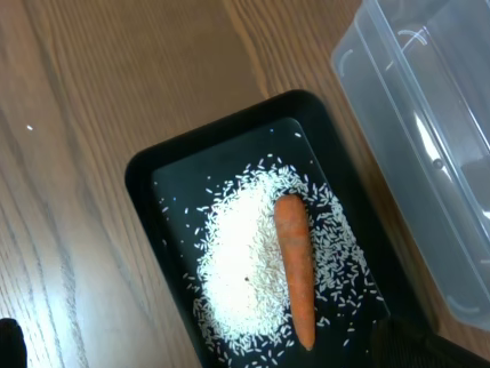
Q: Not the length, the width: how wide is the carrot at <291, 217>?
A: Approx. 2.5 centimeters.
